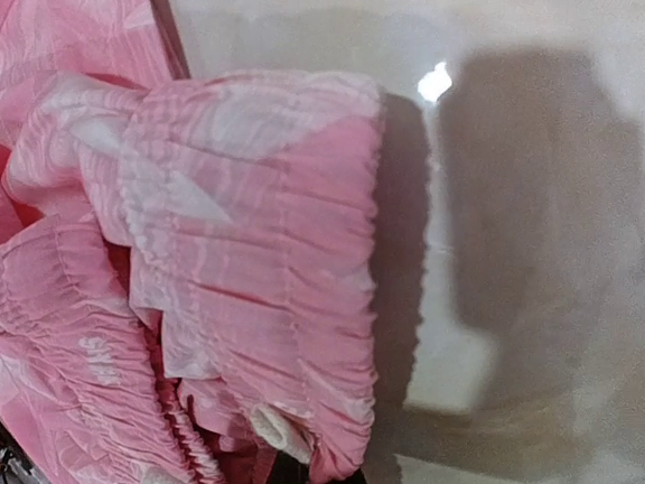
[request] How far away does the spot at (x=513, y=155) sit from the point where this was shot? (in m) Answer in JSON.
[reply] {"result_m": 0.06}
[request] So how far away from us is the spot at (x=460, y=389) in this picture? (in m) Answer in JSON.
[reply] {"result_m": 0.08}
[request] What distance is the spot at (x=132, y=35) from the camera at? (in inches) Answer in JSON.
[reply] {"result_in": 4}
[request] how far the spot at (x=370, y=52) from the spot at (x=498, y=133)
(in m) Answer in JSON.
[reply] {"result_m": 0.03}
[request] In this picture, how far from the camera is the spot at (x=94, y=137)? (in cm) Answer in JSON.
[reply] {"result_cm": 9}
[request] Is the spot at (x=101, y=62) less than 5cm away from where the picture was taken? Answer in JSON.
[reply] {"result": false}
